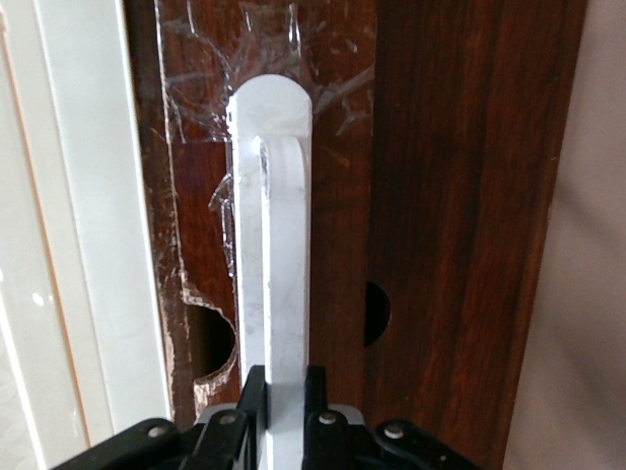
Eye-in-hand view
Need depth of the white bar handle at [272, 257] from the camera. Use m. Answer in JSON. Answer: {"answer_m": 0.135}
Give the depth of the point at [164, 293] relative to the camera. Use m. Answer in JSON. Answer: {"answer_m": 0.177}
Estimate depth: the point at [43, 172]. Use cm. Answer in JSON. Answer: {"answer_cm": 15.1}
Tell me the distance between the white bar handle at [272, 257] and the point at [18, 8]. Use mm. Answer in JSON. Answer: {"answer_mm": 121}
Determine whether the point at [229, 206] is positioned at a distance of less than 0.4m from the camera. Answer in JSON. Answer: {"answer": true}
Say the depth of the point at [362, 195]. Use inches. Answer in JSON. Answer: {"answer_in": 6.7}
